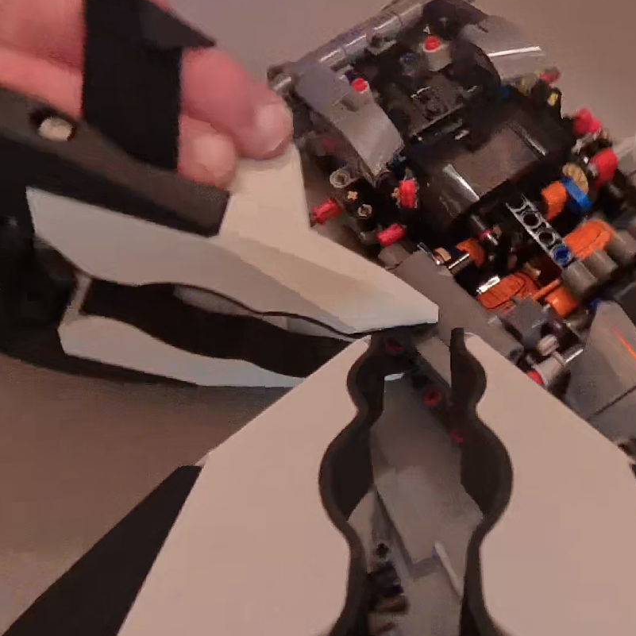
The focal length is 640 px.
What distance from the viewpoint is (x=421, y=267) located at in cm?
19.7

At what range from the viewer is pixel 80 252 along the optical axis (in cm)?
16.8

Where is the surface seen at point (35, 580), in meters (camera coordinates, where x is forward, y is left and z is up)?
(0.219, 0.091, -0.088)

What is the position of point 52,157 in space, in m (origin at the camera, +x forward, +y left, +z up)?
(0.146, 0.052, 0.031)

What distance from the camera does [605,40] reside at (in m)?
0.277

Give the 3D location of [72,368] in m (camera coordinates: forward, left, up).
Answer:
(0.214, 0.074, -0.018)

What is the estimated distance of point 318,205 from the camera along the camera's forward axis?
25.9 cm

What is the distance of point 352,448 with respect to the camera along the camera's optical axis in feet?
0.325

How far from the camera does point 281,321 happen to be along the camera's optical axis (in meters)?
0.202

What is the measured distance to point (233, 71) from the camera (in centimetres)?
17.9

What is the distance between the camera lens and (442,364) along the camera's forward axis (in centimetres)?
17.9

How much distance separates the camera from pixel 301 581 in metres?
0.073
